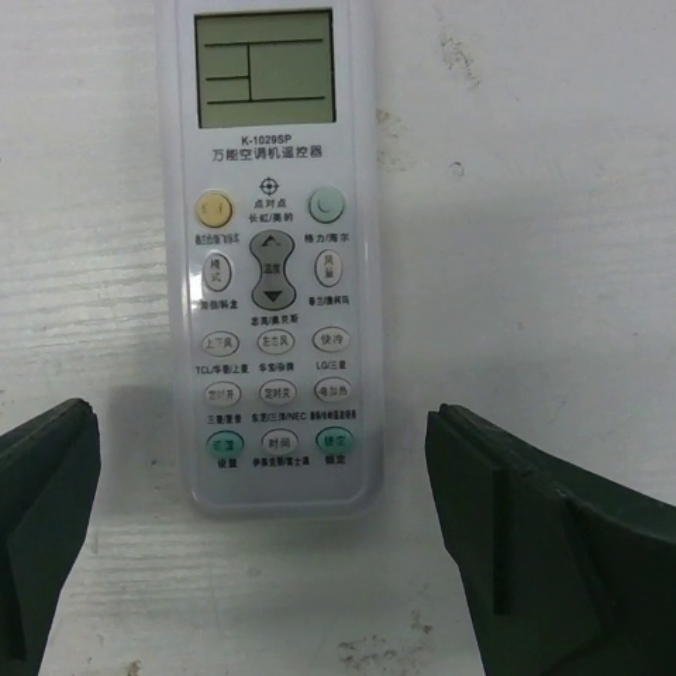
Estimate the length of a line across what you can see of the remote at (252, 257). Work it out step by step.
Physical size ≈ 4.8 cm
Edges: (168, 260), (378, 254)
Apparent size = √((378 − 168)² + (260 − 254)²) = 210 px
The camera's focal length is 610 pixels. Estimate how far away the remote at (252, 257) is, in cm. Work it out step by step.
Distance = focal length × physical size ÷ apparent size = 610 × 4.8 ÷ 210 = 13.9 cm
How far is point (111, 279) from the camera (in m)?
0.160
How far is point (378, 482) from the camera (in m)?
0.145
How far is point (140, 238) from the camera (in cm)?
15.9
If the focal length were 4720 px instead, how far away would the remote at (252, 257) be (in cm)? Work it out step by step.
Distance = focal length × physical size ÷ apparent size = 4720 × 4.8 ÷ 210 = 107.9 cm
